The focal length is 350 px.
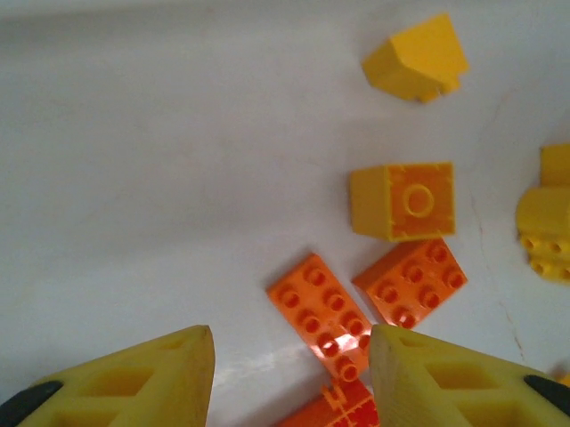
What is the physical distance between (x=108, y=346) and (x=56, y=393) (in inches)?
4.39

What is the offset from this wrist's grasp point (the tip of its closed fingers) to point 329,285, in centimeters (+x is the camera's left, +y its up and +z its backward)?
(-2.0, 0.0, -7.7)

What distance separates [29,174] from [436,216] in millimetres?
176

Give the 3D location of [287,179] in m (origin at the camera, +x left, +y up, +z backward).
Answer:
(-0.001, 0.017, -0.175)

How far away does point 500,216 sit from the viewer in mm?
202

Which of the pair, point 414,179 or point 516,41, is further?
point 516,41

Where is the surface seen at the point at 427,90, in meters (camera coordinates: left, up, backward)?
(-0.069, 0.060, -0.169)

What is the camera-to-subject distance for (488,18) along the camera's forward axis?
195mm

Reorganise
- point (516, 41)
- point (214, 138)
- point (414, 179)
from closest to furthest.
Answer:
point (414, 179) → point (214, 138) → point (516, 41)

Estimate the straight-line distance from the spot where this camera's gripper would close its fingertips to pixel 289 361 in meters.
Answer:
0.10

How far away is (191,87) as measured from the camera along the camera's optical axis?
16.3 centimetres

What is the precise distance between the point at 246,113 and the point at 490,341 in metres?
0.19

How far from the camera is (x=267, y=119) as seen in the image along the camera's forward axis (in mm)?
171

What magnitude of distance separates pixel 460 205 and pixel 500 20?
0.355 ft

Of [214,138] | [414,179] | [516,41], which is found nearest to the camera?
[414,179]

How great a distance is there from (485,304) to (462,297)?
0.02m

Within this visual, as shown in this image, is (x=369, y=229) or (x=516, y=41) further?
(x=516, y=41)

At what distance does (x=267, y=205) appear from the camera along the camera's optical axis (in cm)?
17.3

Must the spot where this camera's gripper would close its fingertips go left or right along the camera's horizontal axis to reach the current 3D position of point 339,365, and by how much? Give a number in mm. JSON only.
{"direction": "right", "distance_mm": 25}

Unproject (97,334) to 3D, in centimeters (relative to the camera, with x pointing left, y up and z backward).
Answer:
(8.6, -5.5, -15.9)

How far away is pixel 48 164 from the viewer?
15.2 cm

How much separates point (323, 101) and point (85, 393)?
0.511ft

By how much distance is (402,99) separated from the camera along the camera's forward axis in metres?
0.19

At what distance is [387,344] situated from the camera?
3.06 inches

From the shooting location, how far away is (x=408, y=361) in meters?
0.07

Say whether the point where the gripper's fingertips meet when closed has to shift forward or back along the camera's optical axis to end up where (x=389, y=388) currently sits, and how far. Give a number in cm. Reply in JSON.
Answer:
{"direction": "back", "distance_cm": 1.7}
